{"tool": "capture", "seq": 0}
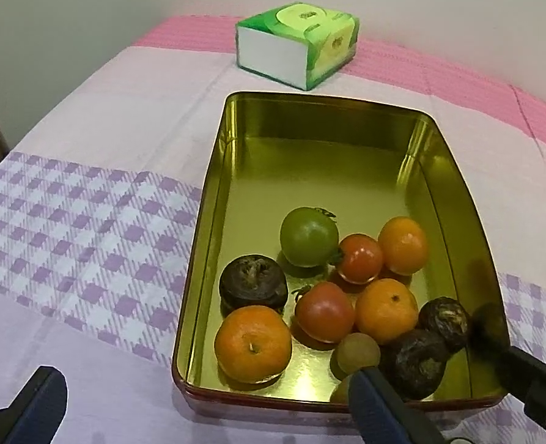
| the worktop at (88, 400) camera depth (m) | 0.18 |
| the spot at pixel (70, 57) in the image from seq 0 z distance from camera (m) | 0.68 |
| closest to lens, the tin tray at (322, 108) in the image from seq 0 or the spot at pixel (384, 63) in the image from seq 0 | tin tray at (322, 108) in the image from seq 0 |
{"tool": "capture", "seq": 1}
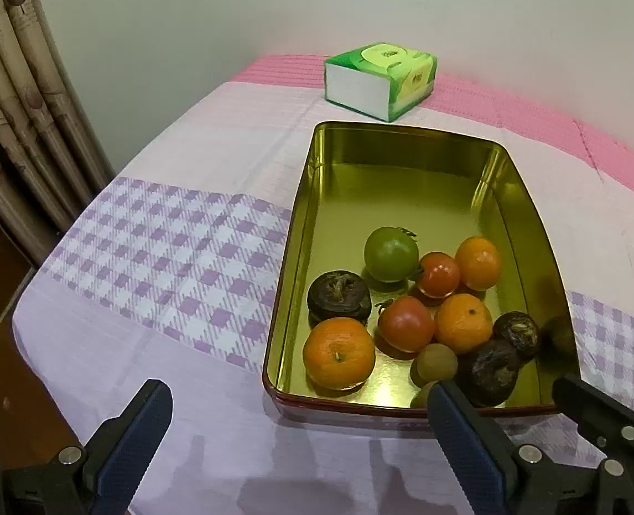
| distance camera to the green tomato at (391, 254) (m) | 0.22 |
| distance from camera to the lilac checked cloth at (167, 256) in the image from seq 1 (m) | 0.26 |
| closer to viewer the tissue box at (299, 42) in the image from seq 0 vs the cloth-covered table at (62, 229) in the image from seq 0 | cloth-covered table |
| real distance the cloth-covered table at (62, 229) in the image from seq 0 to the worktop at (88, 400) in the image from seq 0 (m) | 0.14 |
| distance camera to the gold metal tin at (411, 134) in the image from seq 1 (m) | 0.28 |
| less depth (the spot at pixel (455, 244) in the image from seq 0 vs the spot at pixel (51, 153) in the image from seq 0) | spot at pixel (455, 244) in the image from seq 0 |
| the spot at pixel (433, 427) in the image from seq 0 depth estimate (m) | 0.08 |
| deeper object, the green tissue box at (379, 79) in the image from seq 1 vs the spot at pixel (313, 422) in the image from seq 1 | green tissue box at (379, 79) in the image from seq 1 |
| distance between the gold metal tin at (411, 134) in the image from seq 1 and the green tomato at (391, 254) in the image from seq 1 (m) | 0.13 |
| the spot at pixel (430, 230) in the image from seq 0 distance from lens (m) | 0.27 |
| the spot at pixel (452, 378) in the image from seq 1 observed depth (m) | 0.18 |
